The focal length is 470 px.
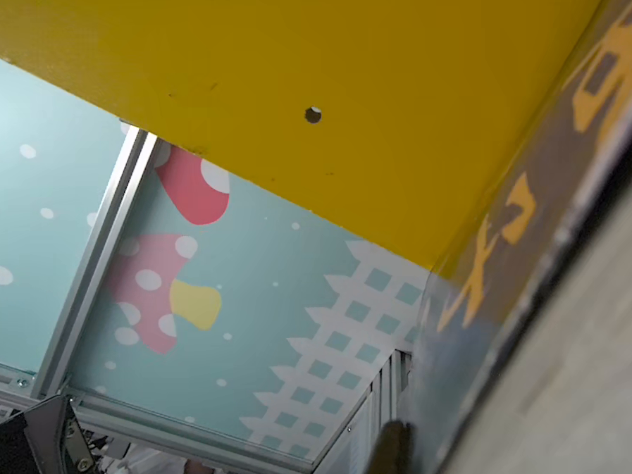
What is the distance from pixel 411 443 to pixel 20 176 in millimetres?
689

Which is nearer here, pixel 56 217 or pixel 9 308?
pixel 56 217

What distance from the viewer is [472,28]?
0.508 ft

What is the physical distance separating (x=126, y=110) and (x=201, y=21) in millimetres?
43

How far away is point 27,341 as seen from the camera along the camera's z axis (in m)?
0.806

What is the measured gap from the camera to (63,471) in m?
0.319

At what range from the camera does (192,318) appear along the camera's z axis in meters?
0.752

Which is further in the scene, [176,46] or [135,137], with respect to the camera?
[135,137]

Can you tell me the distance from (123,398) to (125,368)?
60 millimetres

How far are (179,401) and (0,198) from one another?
0.359 m

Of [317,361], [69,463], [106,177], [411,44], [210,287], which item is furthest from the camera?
[317,361]

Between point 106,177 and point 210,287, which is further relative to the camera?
point 210,287

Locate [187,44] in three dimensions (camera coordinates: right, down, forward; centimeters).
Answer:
(-4.2, -6.3, 17.7)

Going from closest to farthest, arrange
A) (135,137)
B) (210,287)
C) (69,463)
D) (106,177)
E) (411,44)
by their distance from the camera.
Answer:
(411,44), (69,463), (135,137), (106,177), (210,287)

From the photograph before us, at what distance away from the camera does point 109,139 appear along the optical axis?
2.068ft

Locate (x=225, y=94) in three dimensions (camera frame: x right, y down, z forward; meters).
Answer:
(-0.031, -0.049, 0.183)

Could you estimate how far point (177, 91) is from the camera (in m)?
0.186

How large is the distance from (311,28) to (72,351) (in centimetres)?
71.2

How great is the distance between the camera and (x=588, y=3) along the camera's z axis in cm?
14.2

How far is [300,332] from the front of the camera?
0.743m

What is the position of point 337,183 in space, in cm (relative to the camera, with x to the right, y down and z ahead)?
(1.0, -2.1, 19.5)

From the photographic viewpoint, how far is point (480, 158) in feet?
0.585

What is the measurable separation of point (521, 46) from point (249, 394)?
741 millimetres
